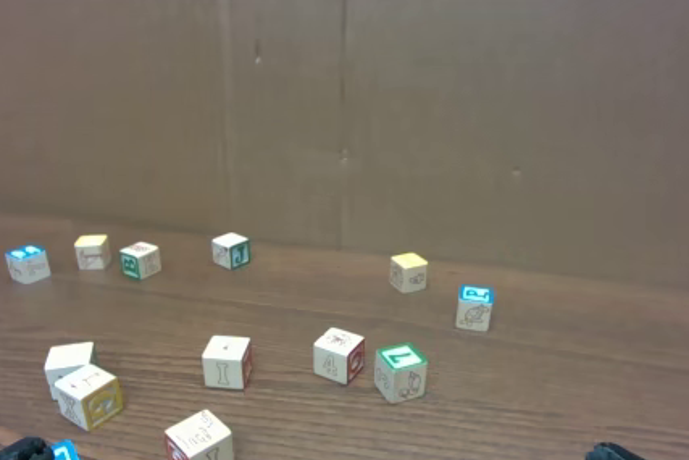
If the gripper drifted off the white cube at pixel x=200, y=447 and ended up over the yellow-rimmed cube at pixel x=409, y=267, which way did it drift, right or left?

right

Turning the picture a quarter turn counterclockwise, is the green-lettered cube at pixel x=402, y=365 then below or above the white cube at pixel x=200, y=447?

above

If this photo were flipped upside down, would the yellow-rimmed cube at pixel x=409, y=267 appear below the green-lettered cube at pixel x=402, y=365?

yes

